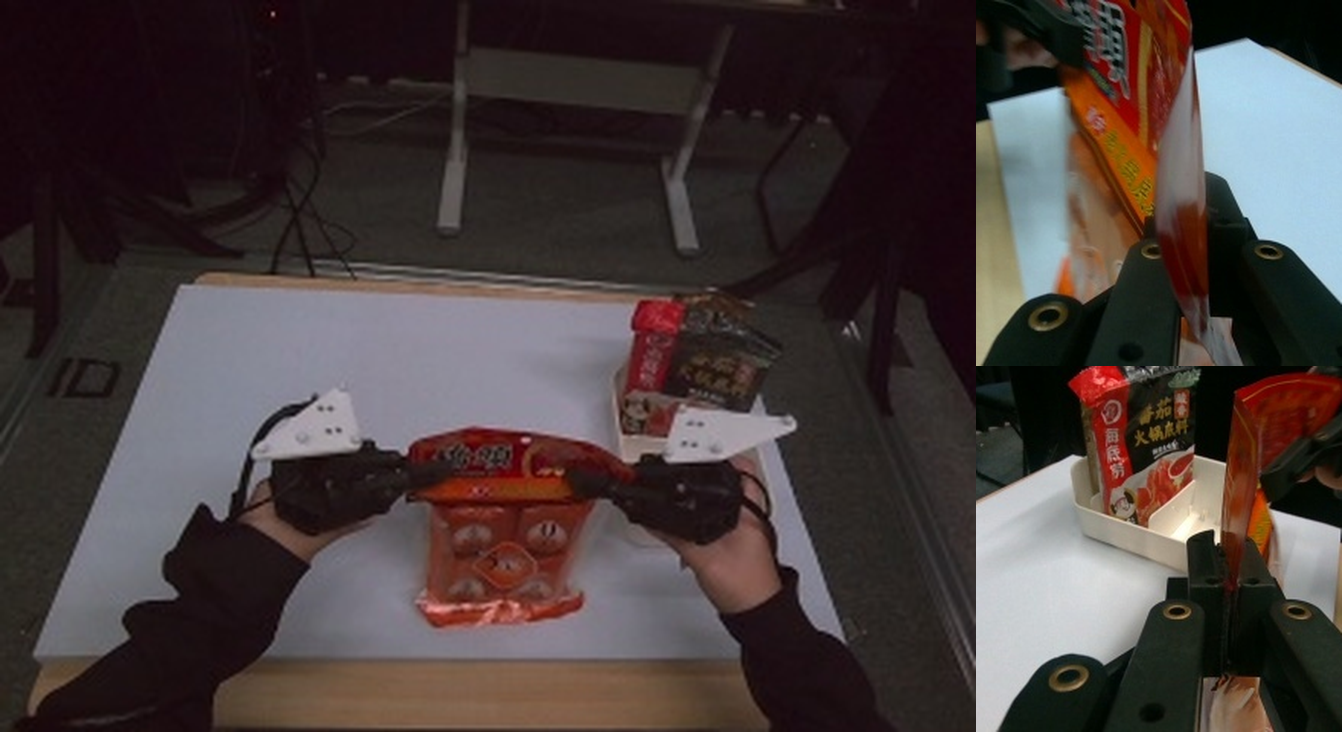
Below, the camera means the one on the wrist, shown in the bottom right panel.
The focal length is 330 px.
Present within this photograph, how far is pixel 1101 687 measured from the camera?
5.5cm

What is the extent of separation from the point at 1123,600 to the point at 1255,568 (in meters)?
0.285

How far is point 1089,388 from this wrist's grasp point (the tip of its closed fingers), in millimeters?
276

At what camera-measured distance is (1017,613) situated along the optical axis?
1.111ft

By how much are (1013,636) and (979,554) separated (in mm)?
142

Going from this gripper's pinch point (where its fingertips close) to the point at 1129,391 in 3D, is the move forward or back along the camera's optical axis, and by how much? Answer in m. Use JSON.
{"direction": "forward", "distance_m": 0.225}

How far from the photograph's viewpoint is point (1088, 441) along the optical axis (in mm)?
389

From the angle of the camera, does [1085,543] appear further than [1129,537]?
Yes

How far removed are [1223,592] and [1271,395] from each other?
0.144 metres

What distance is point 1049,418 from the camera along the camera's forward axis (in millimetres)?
1351

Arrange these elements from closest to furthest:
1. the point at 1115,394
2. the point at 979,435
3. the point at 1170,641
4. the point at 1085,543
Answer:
the point at 1170,641 < the point at 1115,394 < the point at 1085,543 < the point at 979,435

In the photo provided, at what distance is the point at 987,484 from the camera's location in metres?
1.778

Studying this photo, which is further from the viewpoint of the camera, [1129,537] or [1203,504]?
[1203,504]

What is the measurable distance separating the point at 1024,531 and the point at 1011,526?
21 millimetres

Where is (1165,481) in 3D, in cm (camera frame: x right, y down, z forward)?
(0.9, -8.5, 41.6)

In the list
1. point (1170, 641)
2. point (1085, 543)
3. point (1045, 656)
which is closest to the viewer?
point (1170, 641)

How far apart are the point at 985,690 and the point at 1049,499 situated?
0.309 m

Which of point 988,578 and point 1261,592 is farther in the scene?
point 988,578

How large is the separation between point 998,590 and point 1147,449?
8.90 inches

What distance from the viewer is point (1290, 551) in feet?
1.449

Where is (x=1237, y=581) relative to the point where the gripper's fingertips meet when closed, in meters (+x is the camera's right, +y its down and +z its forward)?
(-0.001, 0.001, -0.032)

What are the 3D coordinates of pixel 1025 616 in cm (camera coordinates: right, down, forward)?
(-13.1, 6.7, 33.7)

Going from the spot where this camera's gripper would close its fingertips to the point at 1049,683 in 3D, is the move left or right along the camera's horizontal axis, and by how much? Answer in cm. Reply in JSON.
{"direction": "left", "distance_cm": 3.8}

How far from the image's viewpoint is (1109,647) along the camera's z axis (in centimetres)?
31.2

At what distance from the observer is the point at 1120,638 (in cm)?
32.0

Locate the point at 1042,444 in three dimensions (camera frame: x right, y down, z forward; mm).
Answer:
(-492, -444, 1440)

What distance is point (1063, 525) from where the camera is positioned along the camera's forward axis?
1.520ft
